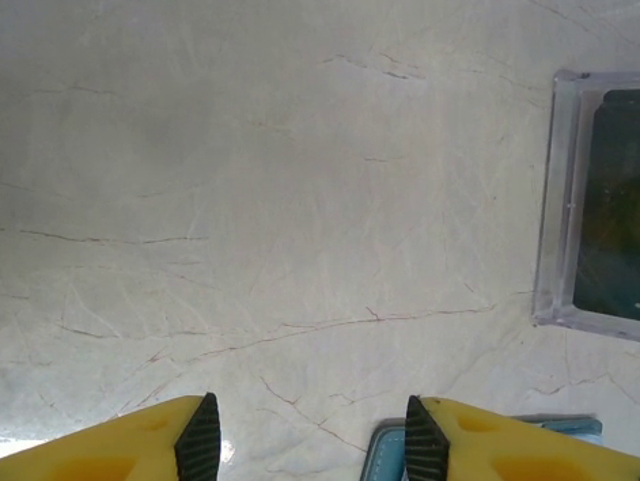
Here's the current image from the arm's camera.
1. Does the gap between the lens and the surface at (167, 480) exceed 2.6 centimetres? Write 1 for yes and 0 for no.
1
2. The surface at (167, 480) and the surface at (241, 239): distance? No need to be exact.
9 centimetres
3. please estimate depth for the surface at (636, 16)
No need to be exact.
24 centimetres
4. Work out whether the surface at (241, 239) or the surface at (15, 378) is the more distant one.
the surface at (241, 239)
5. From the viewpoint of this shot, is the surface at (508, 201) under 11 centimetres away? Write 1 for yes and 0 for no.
0
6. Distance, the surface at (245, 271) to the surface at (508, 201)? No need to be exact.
11 centimetres
